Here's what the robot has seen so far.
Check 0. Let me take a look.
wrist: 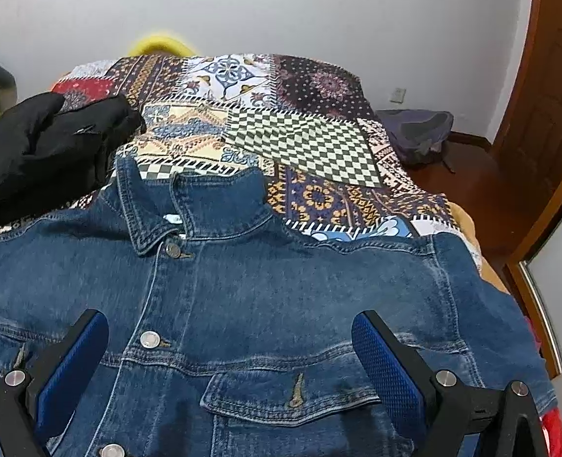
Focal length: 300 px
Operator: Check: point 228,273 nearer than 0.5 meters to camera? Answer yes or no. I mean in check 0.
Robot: yes
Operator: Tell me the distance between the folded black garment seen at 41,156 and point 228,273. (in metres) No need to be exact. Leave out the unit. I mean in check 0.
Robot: 0.25
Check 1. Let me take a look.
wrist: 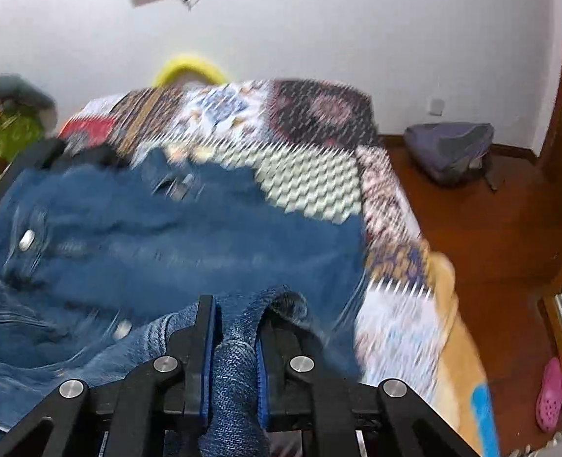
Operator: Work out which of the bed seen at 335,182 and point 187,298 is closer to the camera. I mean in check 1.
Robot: point 187,298
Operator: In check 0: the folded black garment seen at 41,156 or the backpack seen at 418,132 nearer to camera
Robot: folded black garment
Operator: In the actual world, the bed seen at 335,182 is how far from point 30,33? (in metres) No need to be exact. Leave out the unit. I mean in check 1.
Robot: 1.72
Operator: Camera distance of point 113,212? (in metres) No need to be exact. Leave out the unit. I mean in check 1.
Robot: 0.34
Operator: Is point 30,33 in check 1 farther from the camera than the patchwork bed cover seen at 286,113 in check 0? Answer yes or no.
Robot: yes
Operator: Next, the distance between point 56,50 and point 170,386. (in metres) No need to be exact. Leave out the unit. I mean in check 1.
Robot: 1.75
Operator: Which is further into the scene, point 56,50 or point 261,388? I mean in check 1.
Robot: point 56,50
